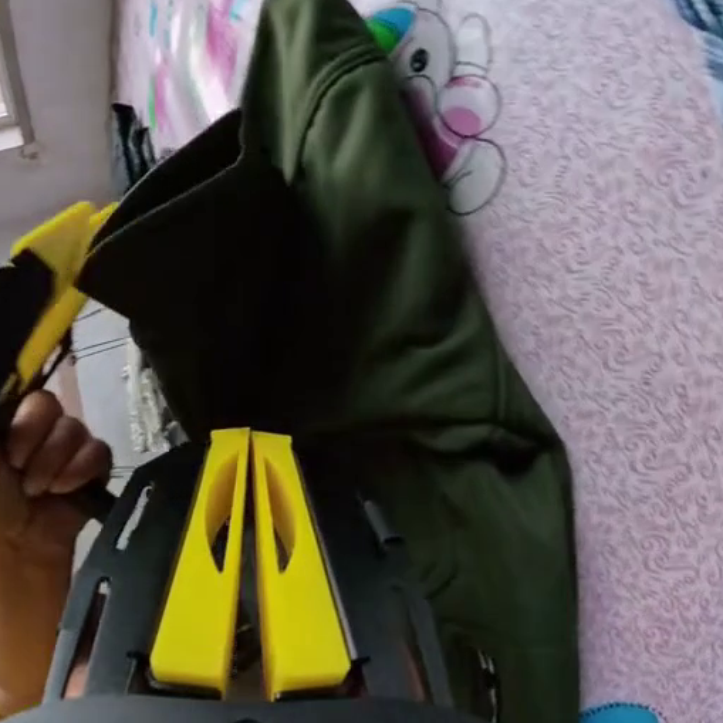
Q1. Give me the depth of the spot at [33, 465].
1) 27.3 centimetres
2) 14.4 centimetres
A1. 2)

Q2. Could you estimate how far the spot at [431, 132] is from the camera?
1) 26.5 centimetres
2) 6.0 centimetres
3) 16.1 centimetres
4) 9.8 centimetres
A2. 3)

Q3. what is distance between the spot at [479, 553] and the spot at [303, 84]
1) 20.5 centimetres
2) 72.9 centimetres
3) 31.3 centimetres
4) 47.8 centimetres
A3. 1)

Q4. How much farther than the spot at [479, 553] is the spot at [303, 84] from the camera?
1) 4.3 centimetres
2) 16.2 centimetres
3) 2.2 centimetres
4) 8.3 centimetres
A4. 3)

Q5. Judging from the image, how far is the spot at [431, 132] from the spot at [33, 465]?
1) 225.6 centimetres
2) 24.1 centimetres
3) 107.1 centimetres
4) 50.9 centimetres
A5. 2)

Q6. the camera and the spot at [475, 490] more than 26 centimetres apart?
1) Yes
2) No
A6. 2)

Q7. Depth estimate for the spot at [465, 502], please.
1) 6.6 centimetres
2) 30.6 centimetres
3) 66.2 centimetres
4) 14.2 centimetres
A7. 4)

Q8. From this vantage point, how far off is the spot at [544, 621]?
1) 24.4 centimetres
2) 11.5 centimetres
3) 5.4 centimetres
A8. 2)

